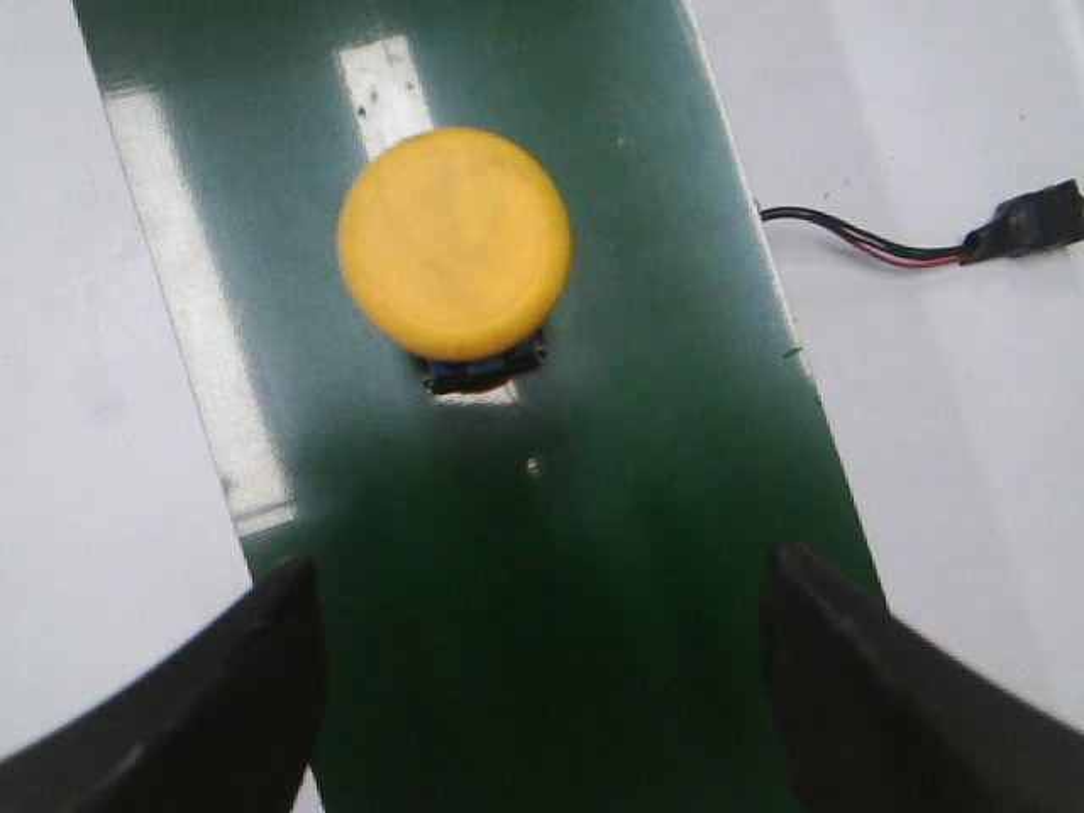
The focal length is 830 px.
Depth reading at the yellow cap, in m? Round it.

I'd estimate 0.14 m.

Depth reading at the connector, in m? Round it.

I'd estimate 0.28 m.

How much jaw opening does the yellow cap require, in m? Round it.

The yellow cap: about 0.04 m.

